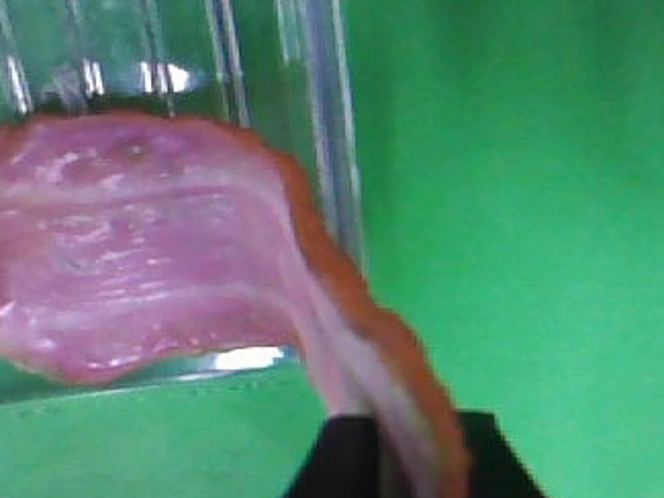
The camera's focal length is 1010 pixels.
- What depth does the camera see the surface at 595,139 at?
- About 17.2 cm.
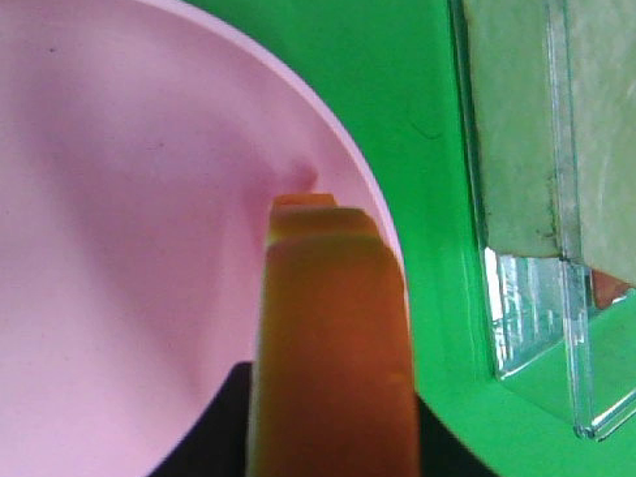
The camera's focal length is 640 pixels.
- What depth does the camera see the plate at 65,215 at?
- About 16.8 cm.
